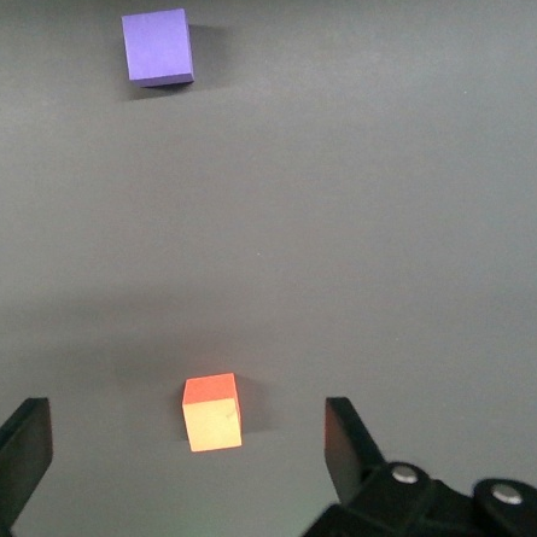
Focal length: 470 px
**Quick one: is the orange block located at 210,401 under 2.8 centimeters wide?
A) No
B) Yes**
A

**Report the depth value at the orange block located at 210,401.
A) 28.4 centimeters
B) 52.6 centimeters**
B

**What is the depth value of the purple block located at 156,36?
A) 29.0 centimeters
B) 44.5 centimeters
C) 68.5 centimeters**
B

